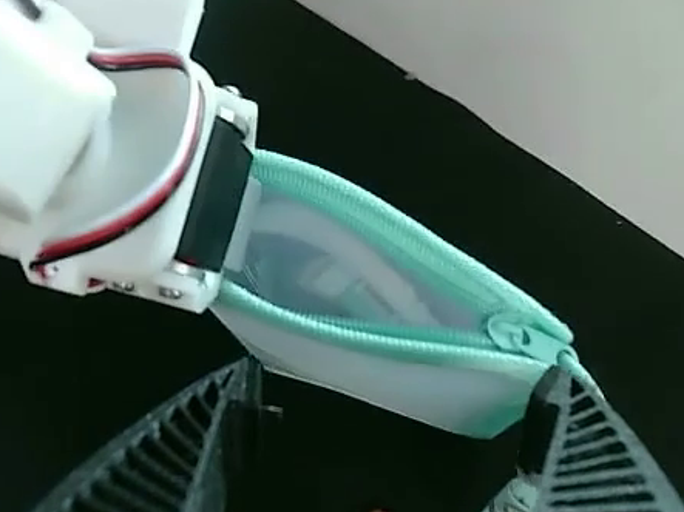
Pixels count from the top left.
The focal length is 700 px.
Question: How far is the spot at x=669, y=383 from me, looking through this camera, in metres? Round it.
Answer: 0.43 metres

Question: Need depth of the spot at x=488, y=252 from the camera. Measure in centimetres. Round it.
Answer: 47 centimetres

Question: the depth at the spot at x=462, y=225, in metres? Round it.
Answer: 0.48 metres

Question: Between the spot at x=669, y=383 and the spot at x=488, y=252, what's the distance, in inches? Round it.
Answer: 5 inches

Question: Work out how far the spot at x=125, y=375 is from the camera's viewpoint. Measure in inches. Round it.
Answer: 15 inches

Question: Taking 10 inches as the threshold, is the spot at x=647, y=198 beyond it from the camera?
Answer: yep

